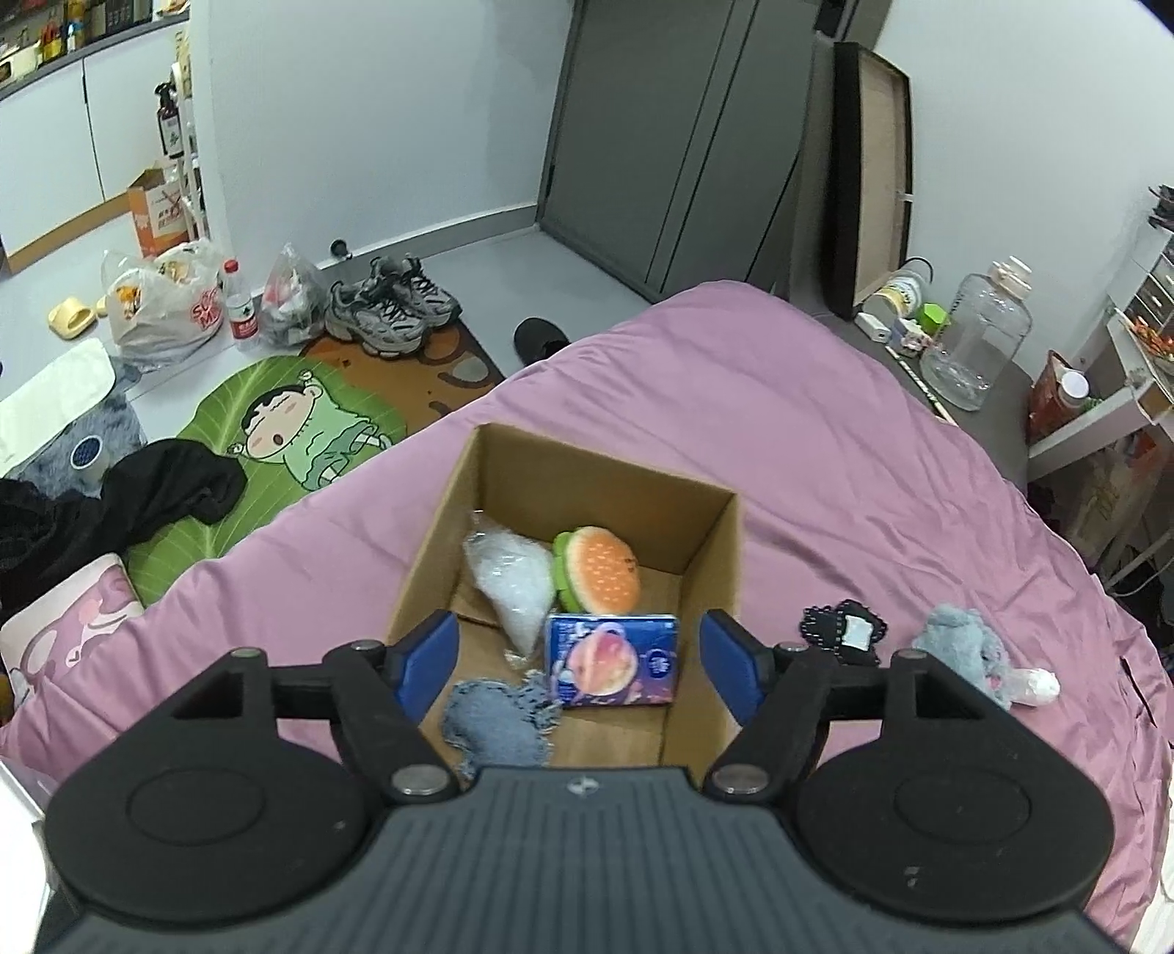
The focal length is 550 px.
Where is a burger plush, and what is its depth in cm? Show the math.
Pixel: (596, 571)
Edges: (554, 572), (637, 570)
Size in the image = √((637 − 554)² + (572 − 570)²) = 83 px
Real size ≈ 5.0 cm
Distance from the camera = focal length × real size / size in the image = 550 × 5.0 / 83 = 33.1 cm
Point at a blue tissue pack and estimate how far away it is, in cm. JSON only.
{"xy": [601, 660], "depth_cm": 28.8}
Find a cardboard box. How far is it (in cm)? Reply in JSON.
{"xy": [536, 485], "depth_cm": 32.0}
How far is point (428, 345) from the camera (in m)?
1.128
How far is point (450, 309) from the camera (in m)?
1.122
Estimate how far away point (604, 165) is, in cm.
127.6
